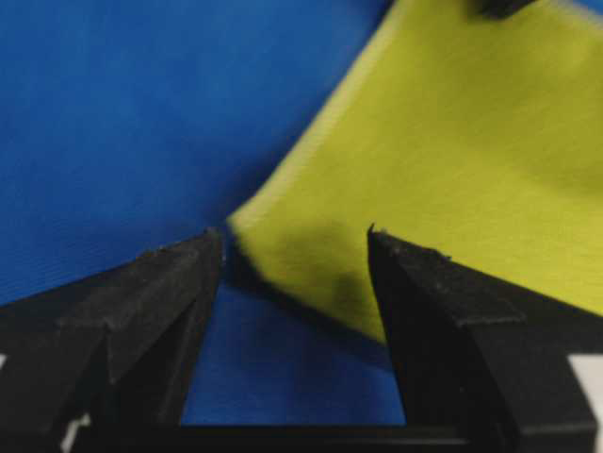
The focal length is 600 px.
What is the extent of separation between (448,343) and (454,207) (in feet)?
0.33

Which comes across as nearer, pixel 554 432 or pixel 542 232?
pixel 554 432

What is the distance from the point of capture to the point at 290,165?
197 mm

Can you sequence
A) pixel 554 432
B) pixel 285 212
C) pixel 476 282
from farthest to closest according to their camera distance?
pixel 285 212 → pixel 476 282 → pixel 554 432

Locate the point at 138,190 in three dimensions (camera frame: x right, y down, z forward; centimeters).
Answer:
(-4.9, -1.0, 19.2)

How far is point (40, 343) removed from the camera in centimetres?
9.0

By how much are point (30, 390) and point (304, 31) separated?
17.0 cm

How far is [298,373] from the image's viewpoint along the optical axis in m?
0.17

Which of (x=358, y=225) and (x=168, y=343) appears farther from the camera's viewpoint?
(x=358, y=225)

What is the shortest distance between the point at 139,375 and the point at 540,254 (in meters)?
0.13

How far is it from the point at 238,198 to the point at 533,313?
112 millimetres

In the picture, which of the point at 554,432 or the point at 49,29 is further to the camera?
the point at 49,29

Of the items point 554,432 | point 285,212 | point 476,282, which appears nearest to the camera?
point 554,432

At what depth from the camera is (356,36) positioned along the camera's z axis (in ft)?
0.74

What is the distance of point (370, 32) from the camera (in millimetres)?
226

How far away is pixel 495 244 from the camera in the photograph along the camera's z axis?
0.19 m

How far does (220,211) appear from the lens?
18.9 centimetres

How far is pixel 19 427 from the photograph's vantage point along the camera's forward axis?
8.5cm

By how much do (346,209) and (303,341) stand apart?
0.04 meters

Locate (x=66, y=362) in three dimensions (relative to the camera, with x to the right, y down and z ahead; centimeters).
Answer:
(-3.3, 2.1, 8.9)

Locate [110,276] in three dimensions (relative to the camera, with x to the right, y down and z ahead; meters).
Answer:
(-0.035, 0.011, 0.116)

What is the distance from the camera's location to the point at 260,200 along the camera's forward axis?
0.618 ft

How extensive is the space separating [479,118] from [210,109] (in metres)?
0.09
